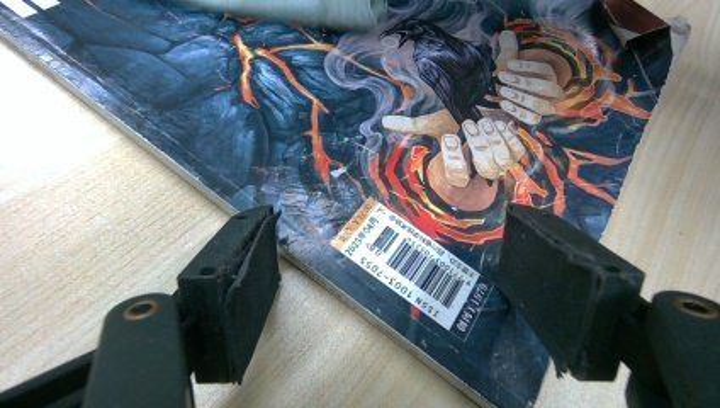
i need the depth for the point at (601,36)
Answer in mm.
Maybe 171 mm.
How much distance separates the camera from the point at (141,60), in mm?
Depth: 132 mm.
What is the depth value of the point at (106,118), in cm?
It's about 12.5 cm away.
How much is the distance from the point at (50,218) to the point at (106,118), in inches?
About 1.5 in.
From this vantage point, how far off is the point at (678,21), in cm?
Somewhere near 18.5 cm.
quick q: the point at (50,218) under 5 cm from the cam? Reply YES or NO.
NO
